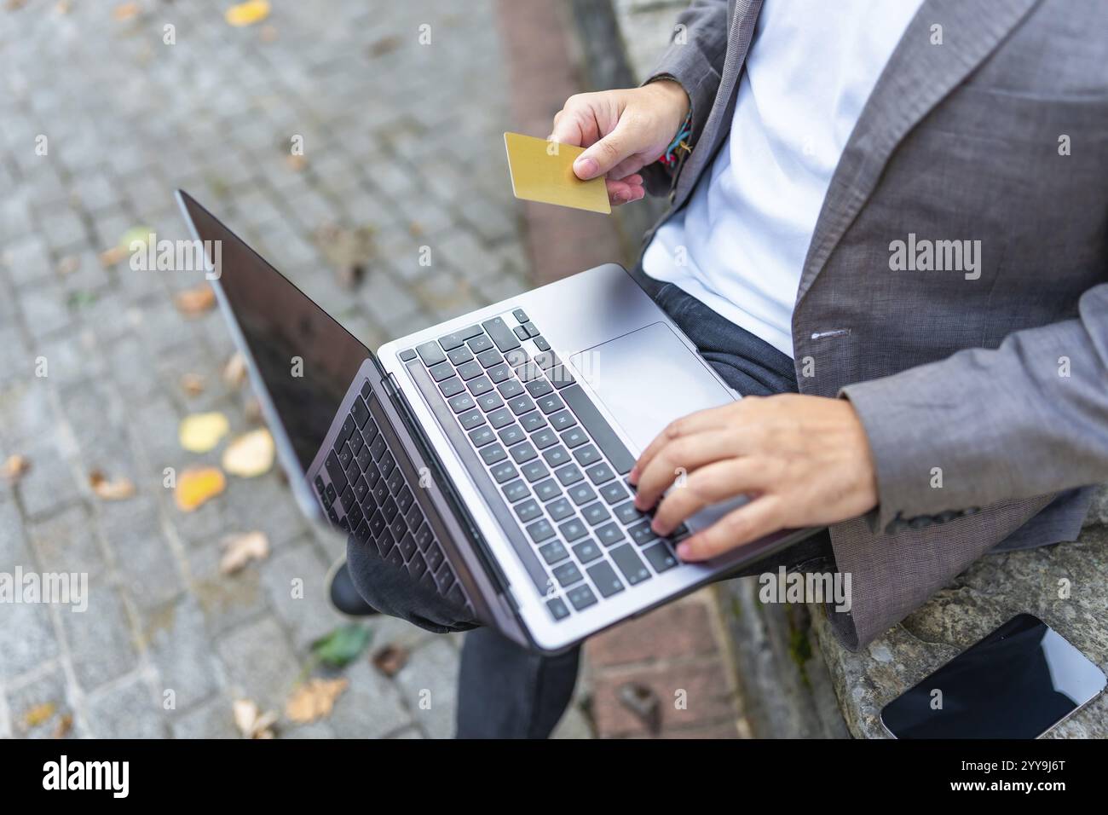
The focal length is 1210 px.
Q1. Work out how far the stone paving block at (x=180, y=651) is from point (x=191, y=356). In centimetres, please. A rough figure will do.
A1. About 35 cm apart.

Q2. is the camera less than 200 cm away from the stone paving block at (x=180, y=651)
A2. yep

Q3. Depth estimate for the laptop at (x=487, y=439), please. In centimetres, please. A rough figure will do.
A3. That's 73 cm.

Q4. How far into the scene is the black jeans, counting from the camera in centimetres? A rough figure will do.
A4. The black jeans sits about 82 cm away.

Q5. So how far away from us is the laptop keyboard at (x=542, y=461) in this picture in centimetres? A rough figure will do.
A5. About 71 cm from the camera.

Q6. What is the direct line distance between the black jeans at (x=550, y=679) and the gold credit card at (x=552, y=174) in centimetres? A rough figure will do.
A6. Just about 33 cm.

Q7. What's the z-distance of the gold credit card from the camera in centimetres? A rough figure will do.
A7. Roughly 74 cm from the viewpoint.

